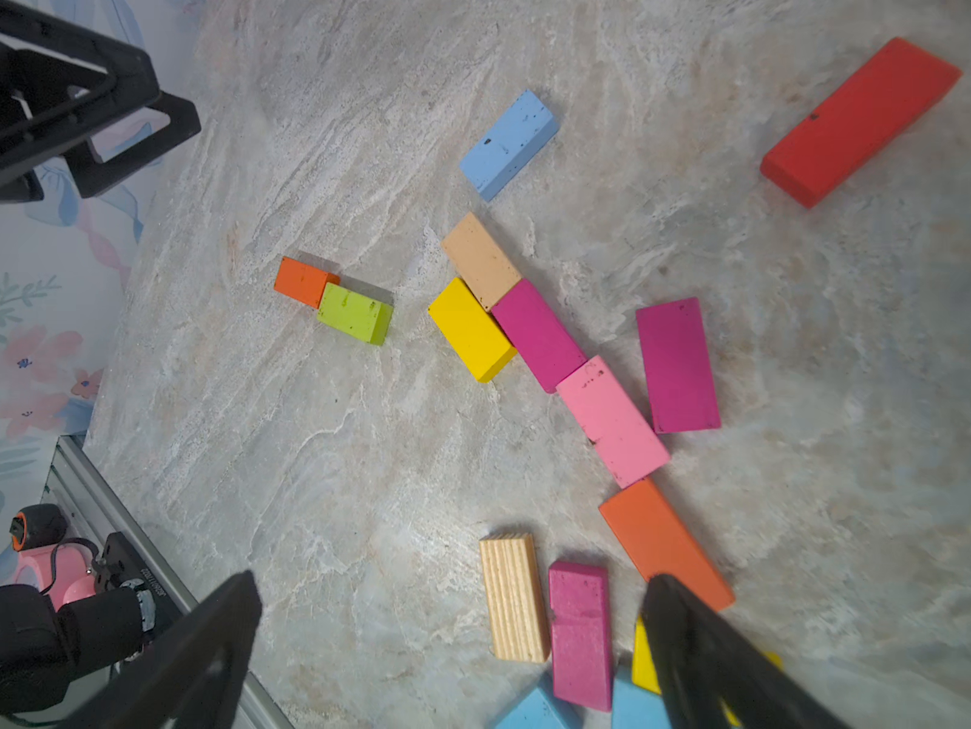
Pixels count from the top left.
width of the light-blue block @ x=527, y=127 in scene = 32 millimetres.
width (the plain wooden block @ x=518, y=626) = 32 millimetres.
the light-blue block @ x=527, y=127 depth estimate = 258 millimetres.
